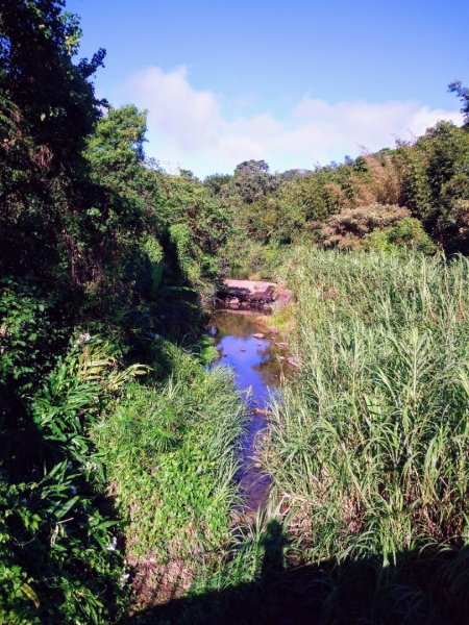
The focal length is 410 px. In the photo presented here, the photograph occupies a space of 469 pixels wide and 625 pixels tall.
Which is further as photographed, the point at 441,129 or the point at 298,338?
the point at 441,129

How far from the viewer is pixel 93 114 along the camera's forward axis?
20.7ft

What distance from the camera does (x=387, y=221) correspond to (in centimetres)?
1630

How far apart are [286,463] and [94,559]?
2125 mm

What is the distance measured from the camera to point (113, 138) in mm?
20875

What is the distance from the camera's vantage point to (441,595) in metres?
3.19

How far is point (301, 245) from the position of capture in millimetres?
22375

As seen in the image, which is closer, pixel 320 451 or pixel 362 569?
pixel 362 569

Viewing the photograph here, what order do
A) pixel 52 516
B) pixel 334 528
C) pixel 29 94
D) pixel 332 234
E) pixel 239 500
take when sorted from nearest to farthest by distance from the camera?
1. pixel 52 516
2. pixel 334 528
3. pixel 239 500
4. pixel 29 94
5. pixel 332 234

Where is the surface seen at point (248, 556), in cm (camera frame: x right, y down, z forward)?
(12, 217, 367)

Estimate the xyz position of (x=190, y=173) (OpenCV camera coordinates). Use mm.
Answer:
(-2070, -6502, 19312)

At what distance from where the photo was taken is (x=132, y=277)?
910 centimetres

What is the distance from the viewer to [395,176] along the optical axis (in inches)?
691

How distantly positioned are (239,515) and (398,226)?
13.7 meters

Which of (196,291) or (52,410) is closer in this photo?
(52,410)

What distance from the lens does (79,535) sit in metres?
3.29

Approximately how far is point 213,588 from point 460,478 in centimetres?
221

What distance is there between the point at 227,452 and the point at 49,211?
162 inches

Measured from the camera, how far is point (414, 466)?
360 cm

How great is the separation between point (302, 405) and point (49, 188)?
4.73 meters

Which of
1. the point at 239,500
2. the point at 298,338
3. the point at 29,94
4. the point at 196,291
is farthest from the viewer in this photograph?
the point at 196,291

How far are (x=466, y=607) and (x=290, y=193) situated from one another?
88.7 feet

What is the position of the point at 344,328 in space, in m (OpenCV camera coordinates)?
(1.74, 0.26, 6.54)
